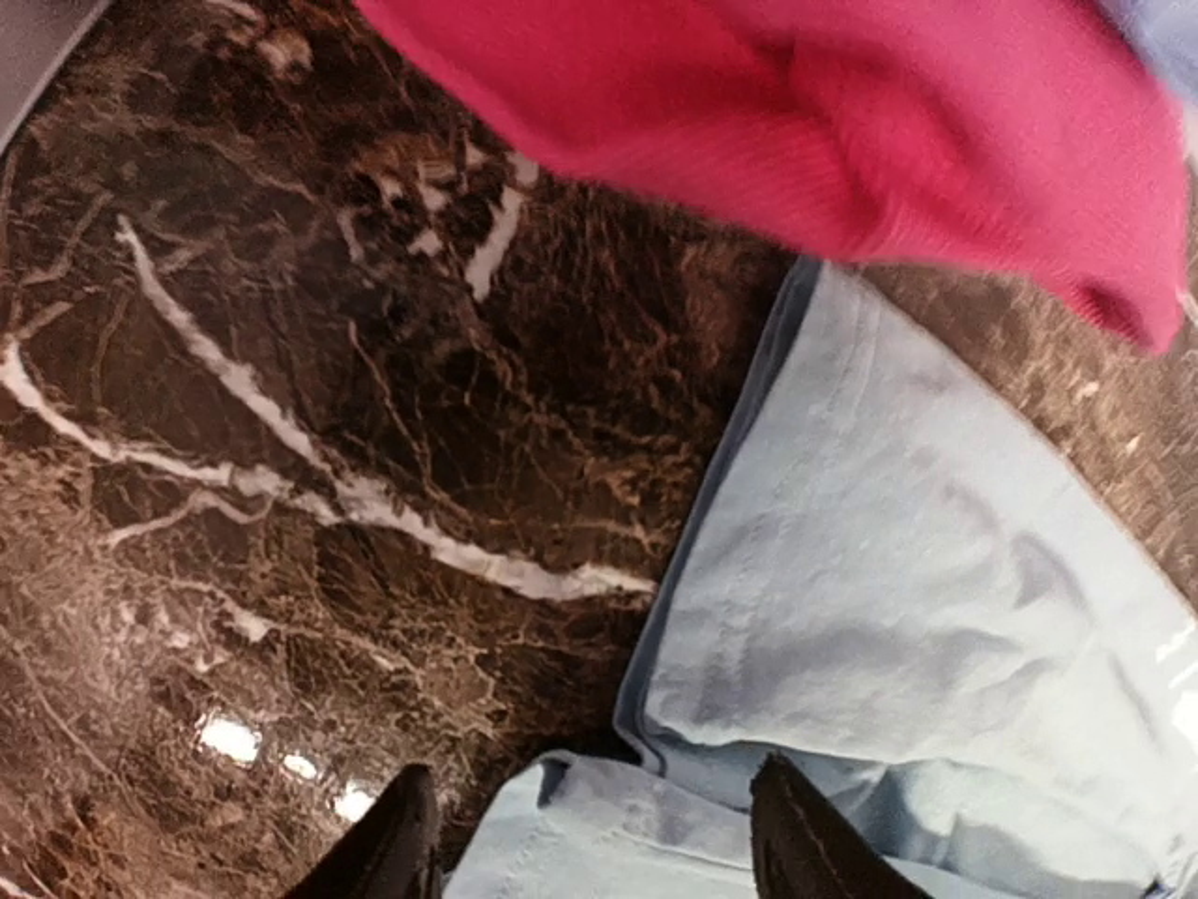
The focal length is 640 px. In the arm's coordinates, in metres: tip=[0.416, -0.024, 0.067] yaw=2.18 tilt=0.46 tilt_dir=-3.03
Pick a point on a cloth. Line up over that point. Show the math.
Cloth: pixel (976, 135)
Spot straight below the gripper: (546, 684)
Offset right in the picture ≈ 0.028 m
Offset up in the picture ≈ 0.085 m
Picture right, in the arm's axes = (cos(yaw), sin(yaw)) = (cos(2.18), sin(2.18)) = (-0.572, 0.820)
Picture up, in the arm's axes = (-sin(yaw), cos(yaw)) = (-0.820, -0.572)
Move = offset right · picture right + offset up · picture up = 0.028 · (-0.572, 0.820) + 0.085 · (-0.820, -0.572) = (-0.086, -0.026) m
Goal = tip + move = (0.416, -0.024) + (-0.086, -0.026) = (0.330, -0.050) m
Length of the move = √((-0.086)² + (-0.026)²) = 0.090 m
Lined up before the move (within 0.02 m)? 0.090 ≥ 0.02, so no
